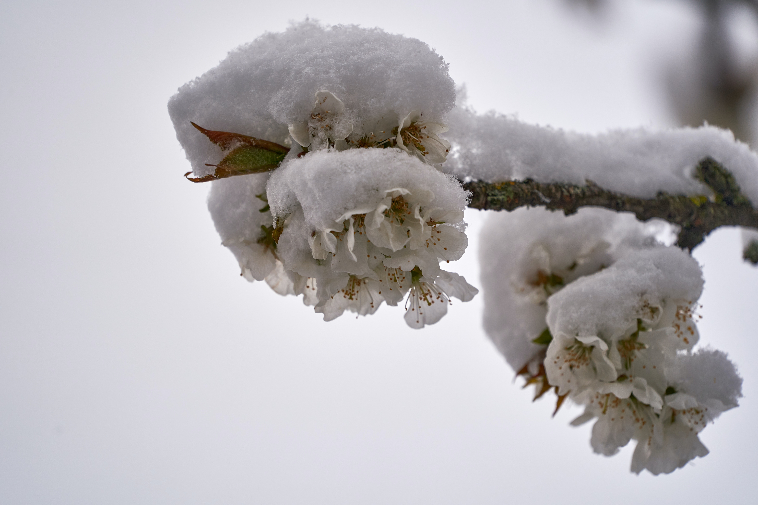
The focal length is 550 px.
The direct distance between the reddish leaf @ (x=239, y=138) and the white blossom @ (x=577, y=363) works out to 17.6 centimeters.
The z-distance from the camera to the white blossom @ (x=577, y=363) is 24.9 centimeters.
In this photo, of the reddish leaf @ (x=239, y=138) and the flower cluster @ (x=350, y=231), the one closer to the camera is the flower cluster.
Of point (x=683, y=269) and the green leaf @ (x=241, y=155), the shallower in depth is the green leaf @ (x=241, y=155).
